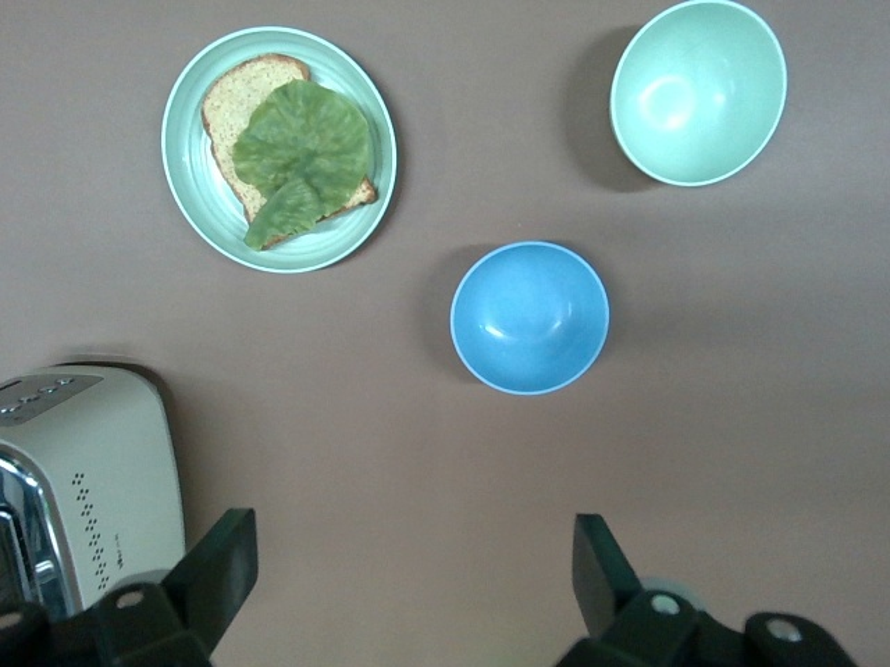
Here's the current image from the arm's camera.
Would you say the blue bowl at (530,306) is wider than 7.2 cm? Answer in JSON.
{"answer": true}
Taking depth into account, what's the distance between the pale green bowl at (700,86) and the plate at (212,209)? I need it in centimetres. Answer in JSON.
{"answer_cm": 43.2}
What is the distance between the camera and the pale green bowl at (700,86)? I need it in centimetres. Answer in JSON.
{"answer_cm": 45.0}
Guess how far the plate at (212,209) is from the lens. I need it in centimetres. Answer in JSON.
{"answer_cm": 47.3}
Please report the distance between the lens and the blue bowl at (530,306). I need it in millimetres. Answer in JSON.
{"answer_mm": 498}
